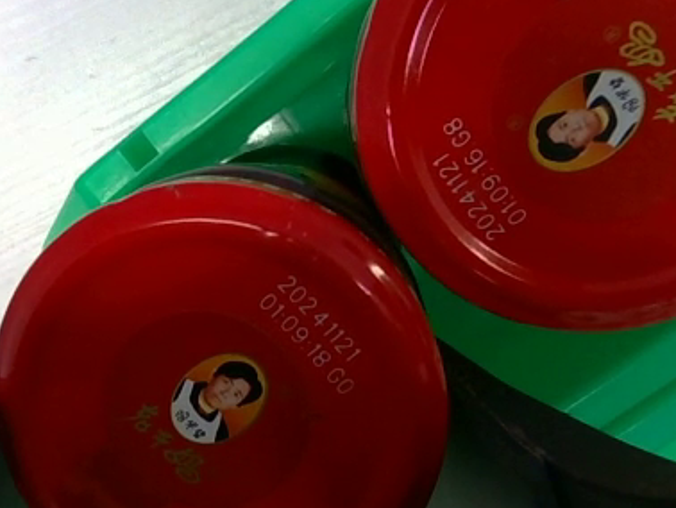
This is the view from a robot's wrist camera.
Input: Give the depth of the red-capped jar @ column 219, row 414 relative to the camera. Use centimeters. Format: JSON
Output: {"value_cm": 10.0}
Input: Please determine how far apart the red-capped jar @ column 219, row 414 and the spot at column 15, row 380 are. Use centimeters. Format: JSON
Output: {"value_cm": 3.0}
Input: Estimate the camera's range to the spot at column 131, row 310. Use centimeters. Format: JSON
Output: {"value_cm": 9.5}
